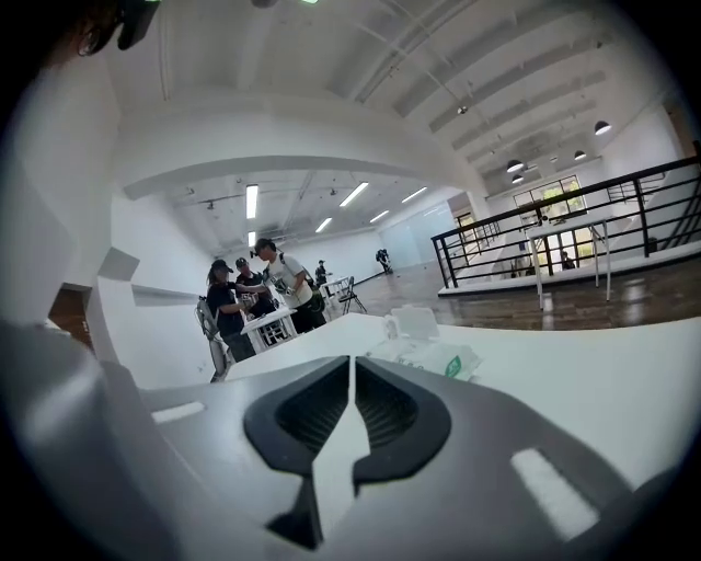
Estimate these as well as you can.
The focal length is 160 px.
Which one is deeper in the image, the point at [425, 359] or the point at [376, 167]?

point at [376, 167]

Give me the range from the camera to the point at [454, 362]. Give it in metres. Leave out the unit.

0.17

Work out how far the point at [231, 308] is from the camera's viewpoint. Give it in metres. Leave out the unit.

1.40

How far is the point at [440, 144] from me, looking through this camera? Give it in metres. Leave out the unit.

3.00

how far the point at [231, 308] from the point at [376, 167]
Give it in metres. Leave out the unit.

2.27

